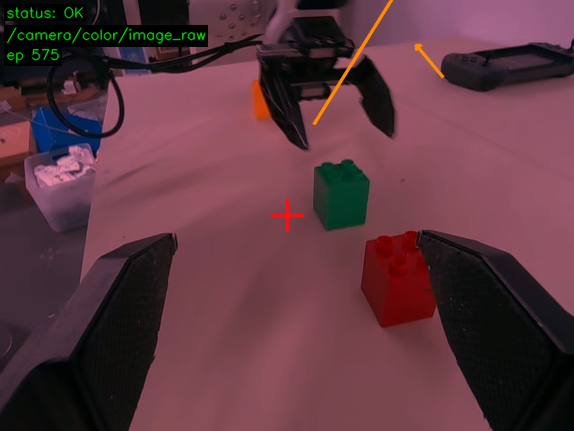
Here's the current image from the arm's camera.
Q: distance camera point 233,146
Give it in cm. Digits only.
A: 38.1
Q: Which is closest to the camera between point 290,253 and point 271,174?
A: point 290,253
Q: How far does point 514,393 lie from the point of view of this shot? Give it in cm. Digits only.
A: 6.3
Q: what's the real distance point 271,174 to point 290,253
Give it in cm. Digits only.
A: 10.5
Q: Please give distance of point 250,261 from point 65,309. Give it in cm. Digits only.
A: 17.6
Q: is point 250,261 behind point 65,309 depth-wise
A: Yes.
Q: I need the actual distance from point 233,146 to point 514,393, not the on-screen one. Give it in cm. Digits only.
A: 34.7
